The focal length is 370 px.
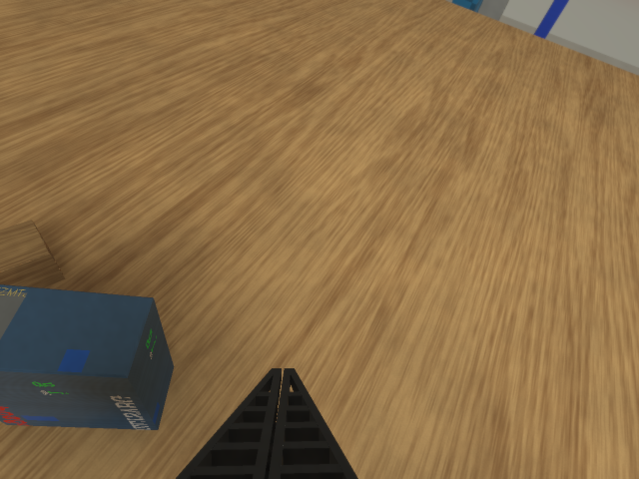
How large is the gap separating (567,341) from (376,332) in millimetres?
148

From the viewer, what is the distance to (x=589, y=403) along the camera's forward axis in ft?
0.791

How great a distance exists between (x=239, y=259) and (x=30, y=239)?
12.1cm

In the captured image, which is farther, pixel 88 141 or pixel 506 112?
pixel 506 112

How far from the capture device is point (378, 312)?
0.836 ft

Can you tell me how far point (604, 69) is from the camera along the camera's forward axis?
0.698 m

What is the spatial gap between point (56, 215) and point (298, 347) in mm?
192

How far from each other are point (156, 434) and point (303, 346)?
0.090 m

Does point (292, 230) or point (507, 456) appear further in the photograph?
point (292, 230)

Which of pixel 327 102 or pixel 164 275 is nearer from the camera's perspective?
pixel 164 275

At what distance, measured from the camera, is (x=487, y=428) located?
21.8cm

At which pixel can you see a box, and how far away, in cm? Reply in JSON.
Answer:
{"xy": [81, 359], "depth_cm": 12.8}

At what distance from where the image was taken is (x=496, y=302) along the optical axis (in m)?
0.281

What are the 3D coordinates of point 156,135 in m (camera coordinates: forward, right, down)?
(0.329, -0.147, -0.094)

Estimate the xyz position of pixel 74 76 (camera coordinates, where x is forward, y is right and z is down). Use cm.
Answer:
(36.2, -24.3, -16.2)

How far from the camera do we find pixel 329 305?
251 millimetres

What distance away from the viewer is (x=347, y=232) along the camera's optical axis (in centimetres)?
29.8

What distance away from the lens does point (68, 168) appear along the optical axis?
285 mm
